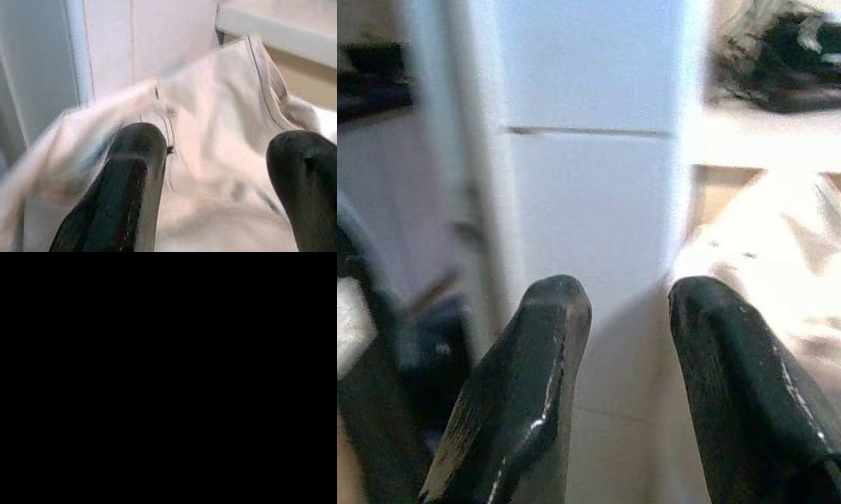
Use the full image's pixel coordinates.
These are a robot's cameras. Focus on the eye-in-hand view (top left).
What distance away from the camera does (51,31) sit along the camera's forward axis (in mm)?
311

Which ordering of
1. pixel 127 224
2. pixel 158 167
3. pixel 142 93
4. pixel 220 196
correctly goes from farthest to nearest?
pixel 142 93 → pixel 220 196 → pixel 158 167 → pixel 127 224

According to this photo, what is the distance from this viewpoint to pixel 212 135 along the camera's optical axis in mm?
339

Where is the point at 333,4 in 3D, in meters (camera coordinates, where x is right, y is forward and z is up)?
(0.241, 0.487, 0.177)

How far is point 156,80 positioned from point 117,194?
28.6 cm

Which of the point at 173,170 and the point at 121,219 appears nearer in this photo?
the point at 121,219

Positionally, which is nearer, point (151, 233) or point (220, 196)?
point (151, 233)

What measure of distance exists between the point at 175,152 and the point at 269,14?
0.218 meters

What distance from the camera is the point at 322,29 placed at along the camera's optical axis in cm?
38.2

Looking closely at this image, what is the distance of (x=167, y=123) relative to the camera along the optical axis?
1.055 ft

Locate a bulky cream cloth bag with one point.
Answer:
(210, 209)

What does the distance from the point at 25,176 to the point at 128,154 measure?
0.679 feet

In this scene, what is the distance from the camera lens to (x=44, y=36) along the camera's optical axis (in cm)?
32.1

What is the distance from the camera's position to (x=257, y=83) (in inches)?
13.60

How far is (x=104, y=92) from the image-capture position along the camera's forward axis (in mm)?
337

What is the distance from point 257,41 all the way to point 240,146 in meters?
0.106

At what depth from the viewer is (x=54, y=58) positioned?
325mm

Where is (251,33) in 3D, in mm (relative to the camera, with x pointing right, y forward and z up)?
(104, 429, 117)
